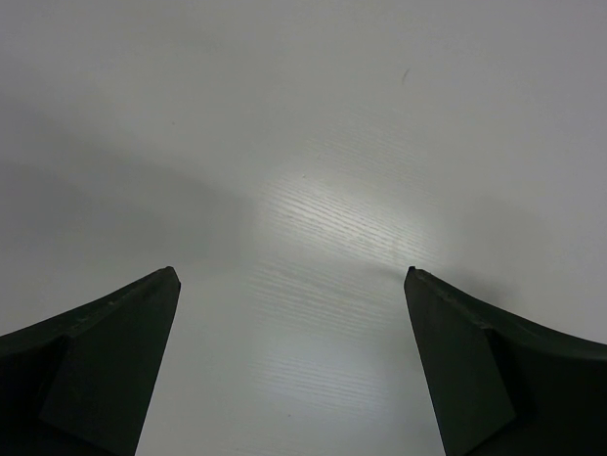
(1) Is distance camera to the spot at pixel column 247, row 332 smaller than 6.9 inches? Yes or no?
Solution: no
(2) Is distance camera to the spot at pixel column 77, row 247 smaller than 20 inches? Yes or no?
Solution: yes
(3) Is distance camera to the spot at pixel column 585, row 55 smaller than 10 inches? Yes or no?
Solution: no
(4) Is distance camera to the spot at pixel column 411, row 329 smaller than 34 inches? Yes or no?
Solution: yes
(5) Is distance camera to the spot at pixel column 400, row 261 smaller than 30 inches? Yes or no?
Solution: yes
